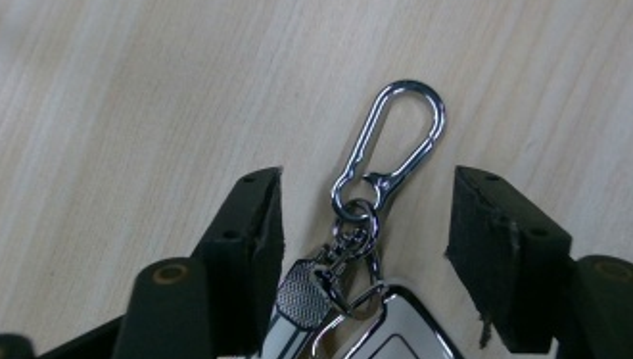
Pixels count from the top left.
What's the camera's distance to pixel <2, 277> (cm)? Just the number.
14.4
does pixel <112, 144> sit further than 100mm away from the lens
yes
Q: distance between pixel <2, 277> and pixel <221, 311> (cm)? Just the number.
11.3
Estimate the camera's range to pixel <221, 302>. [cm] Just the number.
7.3
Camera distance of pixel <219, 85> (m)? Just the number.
0.134
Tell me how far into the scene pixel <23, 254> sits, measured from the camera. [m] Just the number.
0.143
